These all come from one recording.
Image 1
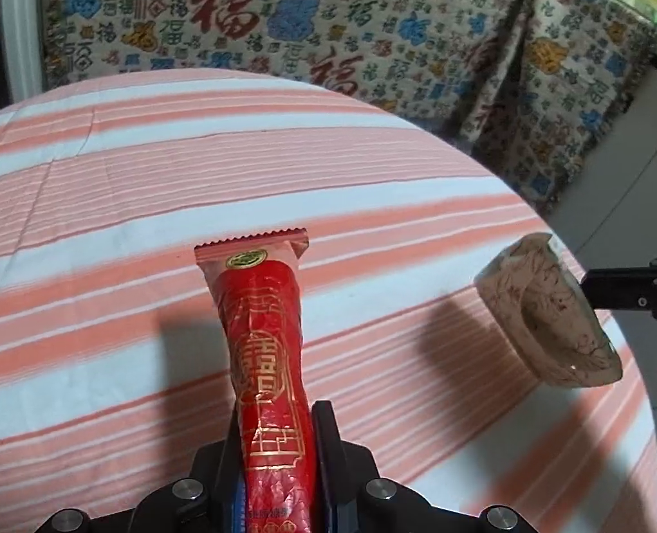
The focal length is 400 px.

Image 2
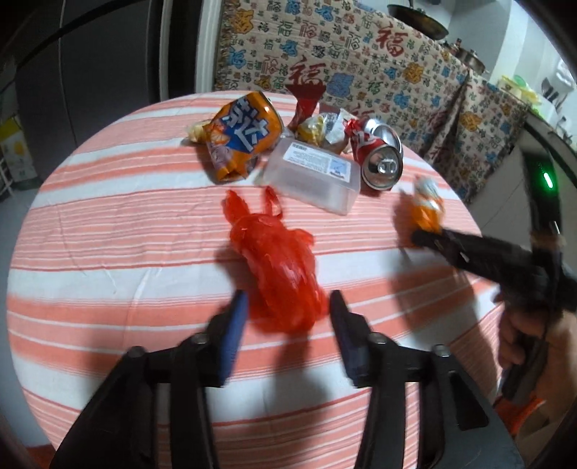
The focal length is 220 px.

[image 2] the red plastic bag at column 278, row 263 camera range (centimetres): 11.3
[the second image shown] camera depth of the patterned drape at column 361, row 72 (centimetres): 53.3
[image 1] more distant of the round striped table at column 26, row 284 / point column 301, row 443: round striped table at column 26, row 284
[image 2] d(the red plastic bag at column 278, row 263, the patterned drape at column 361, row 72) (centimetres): 73.7
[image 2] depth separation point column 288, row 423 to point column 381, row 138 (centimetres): 10.5
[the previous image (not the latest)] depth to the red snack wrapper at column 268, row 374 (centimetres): 10.0
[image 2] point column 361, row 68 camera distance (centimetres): 51.8
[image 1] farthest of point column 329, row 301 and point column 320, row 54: point column 320, row 54
